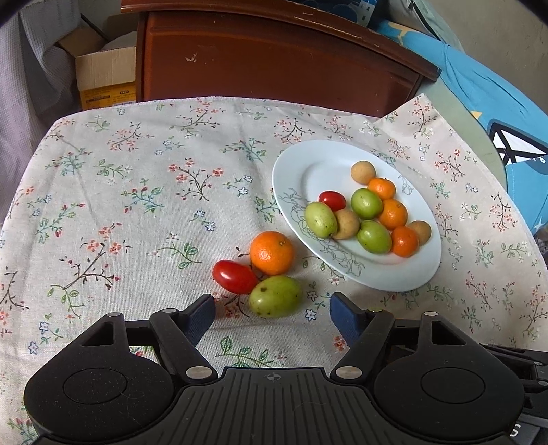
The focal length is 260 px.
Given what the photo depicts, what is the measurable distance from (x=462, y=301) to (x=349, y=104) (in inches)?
13.36

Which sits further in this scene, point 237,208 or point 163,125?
point 163,125

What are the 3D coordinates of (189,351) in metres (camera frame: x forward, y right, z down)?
(0.071, -0.027, 0.036)

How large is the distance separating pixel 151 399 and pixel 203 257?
0.469 ft

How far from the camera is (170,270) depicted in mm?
172

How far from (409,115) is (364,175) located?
0.210 m

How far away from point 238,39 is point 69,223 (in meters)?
0.279

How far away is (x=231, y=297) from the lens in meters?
0.173

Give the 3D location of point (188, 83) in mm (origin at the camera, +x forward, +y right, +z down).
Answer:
(282, -115, -204)

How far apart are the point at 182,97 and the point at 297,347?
33.0cm

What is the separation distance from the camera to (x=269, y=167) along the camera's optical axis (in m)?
0.266

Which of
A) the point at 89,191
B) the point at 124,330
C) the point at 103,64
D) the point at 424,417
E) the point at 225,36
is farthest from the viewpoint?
the point at 103,64

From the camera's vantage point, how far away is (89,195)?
0.613 feet

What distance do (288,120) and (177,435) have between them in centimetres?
34.3

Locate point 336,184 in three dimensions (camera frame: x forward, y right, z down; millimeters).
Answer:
(270, 67, -57)

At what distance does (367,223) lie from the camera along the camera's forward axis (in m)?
0.213

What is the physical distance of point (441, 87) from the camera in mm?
326

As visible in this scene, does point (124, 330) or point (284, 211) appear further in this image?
point (284, 211)

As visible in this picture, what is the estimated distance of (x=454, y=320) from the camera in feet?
0.681

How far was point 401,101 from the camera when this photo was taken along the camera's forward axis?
0.379 metres

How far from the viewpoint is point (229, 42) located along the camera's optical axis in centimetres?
24.8

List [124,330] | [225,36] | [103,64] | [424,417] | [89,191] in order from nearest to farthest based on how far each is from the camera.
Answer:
[424,417]
[124,330]
[89,191]
[225,36]
[103,64]

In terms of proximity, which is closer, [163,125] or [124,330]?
[124,330]
